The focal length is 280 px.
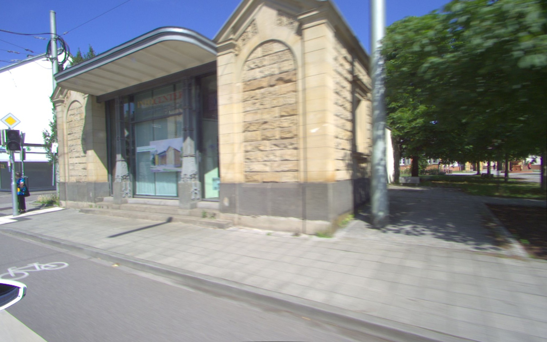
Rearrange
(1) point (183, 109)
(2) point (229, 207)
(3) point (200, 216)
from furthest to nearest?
(1) point (183, 109) > (3) point (200, 216) > (2) point (229, 207)

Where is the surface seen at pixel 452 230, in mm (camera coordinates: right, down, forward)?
(3659, 1060, 5721)

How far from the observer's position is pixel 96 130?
10.9 meters

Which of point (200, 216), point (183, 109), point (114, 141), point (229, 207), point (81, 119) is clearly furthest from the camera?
point (81, 119)

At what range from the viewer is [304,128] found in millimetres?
5972

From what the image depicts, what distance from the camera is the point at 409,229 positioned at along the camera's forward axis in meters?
5.86

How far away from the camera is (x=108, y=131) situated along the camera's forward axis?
37.0 feet

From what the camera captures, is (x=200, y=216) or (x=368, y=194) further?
(x=368, y=194)

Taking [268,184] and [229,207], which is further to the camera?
[229,207]

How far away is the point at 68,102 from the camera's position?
37.9ft

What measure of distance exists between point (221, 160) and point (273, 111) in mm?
1866

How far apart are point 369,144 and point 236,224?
10.6 m

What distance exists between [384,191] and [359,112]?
648 cm

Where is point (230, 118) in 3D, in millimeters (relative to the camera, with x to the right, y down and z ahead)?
(-1079, -1395, 7005)

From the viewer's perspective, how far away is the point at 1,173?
24.6 meters

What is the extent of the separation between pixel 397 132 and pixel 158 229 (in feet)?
58.1

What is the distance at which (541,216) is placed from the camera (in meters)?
6.66

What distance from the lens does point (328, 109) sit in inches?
288

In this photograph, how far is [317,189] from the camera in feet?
21.8

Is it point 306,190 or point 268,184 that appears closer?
point 306,190

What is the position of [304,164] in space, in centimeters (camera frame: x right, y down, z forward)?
(66, -25, 597)

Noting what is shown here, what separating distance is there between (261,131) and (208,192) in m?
2.18

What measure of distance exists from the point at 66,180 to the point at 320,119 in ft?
36.9
